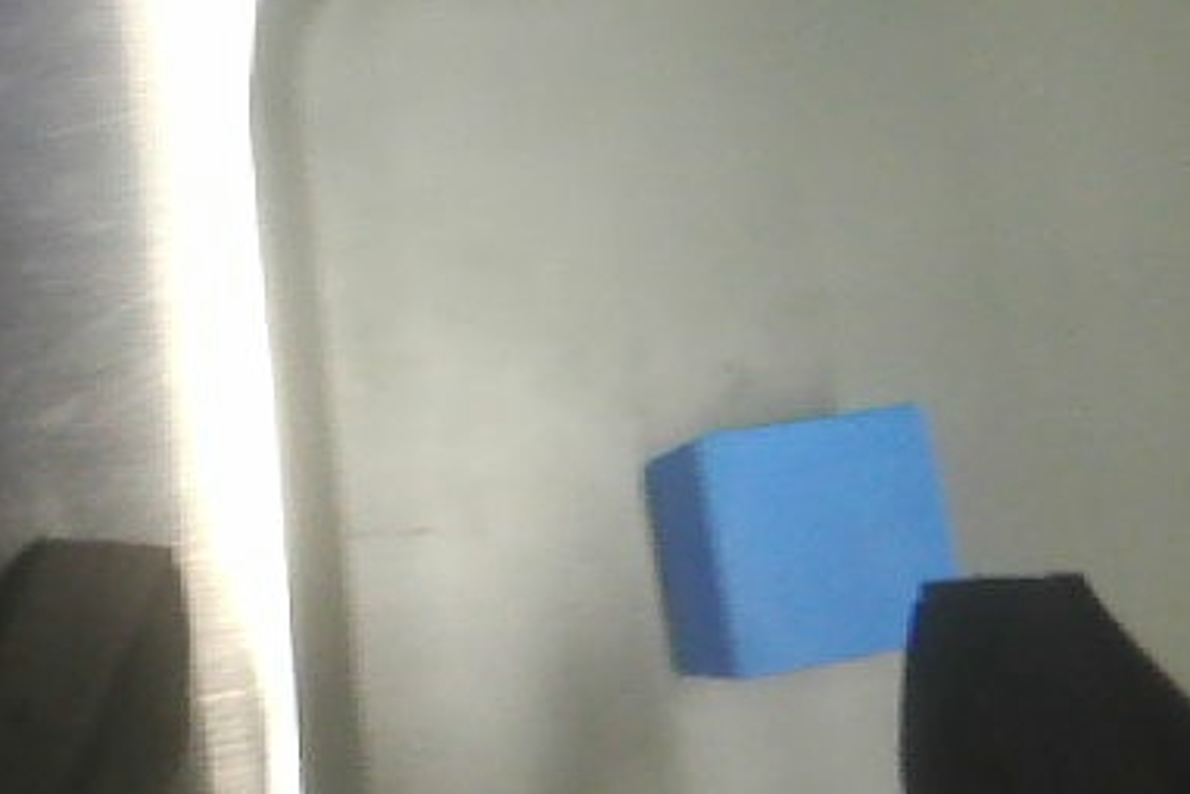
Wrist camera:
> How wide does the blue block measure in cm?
4.7 cm
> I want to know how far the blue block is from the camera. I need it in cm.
22.5 cm
